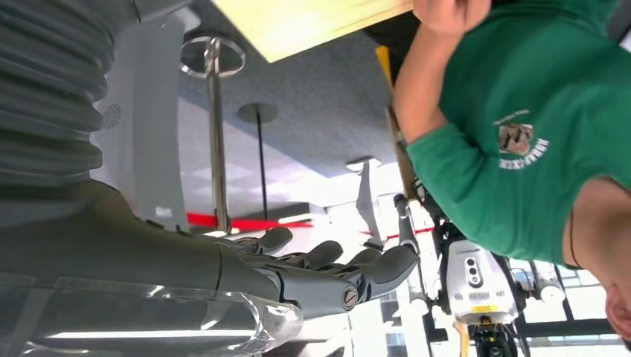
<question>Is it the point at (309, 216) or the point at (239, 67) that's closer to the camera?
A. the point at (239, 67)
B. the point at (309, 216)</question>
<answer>A. the point at (239, 67)</answer>
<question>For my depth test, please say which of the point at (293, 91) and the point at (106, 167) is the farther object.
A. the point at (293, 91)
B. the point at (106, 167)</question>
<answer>A. the point at (293, 91)</answer>
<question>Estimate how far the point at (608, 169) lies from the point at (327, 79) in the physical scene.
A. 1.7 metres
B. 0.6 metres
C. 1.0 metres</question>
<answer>A. 1.7 metres</answer>
